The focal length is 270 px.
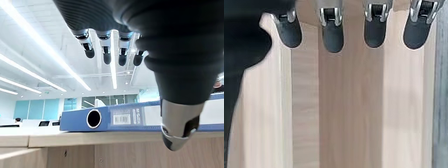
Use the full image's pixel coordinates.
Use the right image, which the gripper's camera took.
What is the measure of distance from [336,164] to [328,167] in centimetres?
3.1

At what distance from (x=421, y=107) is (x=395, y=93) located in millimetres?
71

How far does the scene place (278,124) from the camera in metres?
0.355

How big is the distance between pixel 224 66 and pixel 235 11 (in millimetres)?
11

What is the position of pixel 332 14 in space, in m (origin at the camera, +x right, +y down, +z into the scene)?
(-0.002, -0.036, 0.146)

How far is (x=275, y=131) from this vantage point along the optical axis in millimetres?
357

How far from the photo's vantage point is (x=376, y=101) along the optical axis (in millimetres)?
717

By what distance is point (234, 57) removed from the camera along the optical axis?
5.5 centimetres

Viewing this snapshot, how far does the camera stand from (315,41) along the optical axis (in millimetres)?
812

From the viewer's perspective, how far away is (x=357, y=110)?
0.746m

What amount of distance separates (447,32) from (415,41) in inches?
22.05

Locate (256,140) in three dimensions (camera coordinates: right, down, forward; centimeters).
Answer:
(-11.2, 8.0, 37.7)

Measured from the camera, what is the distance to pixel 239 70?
6.0 cm

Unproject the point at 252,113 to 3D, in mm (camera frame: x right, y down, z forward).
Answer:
(-121, 43, 388)

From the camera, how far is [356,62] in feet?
2.460

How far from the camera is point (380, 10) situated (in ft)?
0.548
